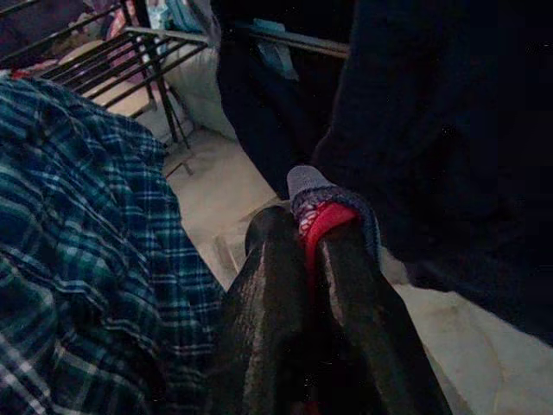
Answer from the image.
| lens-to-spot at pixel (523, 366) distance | 26 inches. |
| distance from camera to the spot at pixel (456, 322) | 29 inches. |
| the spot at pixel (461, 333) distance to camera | 28 inches. |
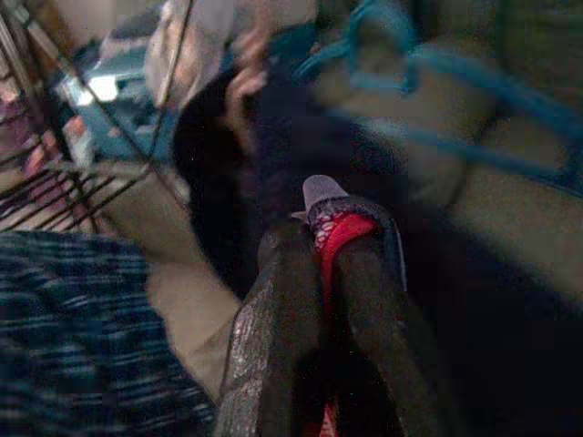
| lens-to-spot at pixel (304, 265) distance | 3 inches. |
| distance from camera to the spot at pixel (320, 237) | 3 inches. |
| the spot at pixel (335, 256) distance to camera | 3 inches. |
